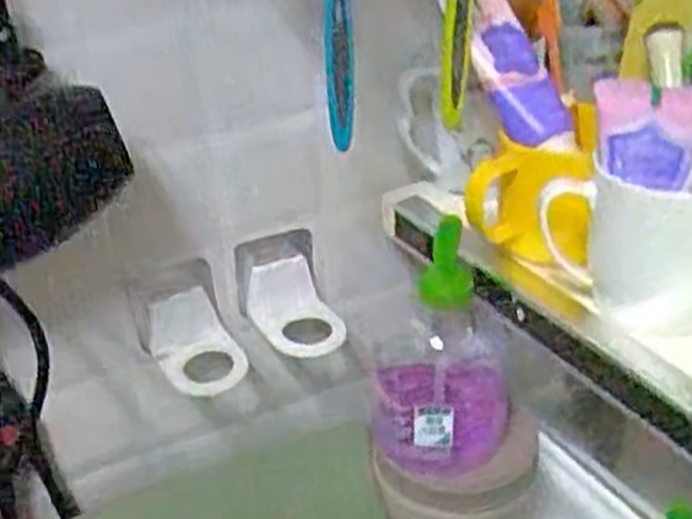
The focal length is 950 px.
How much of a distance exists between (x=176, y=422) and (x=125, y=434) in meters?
0.037

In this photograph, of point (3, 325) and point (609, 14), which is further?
point (609, 14)

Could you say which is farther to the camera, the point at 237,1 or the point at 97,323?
the point at 97,323

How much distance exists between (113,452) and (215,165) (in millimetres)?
222

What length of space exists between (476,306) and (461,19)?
0.165 metres

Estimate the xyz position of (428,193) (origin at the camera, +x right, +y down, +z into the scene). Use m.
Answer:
(0.055, -0.044, 0.657)

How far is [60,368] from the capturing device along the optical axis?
0.607m

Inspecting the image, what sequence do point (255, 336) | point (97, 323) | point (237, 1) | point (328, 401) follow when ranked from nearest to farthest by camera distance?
1. point (237, 1)
2. point (97, 323)
3. point (255, 336)
4. point (328, 401)

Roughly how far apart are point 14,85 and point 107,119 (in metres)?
0.057

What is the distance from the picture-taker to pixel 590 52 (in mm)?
620

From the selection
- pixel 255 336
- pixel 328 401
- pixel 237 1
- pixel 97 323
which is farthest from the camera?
pixel 328 401

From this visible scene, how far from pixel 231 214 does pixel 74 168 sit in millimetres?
150

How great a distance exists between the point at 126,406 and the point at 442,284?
23.9cm

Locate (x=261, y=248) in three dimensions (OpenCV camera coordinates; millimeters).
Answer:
(-57, -7, 637)

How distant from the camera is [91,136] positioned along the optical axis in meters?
0.477

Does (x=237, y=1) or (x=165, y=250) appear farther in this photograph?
(x=165, y=250)

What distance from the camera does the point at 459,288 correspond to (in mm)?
572

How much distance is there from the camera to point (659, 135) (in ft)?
1.482

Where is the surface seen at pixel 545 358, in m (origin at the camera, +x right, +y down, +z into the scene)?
(0.165, 0.084, 0.810)

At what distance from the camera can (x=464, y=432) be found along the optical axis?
0.590m

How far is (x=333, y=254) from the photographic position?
660 millimetres

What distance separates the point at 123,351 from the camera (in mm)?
616

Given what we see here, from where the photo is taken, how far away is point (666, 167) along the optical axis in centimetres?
45.8
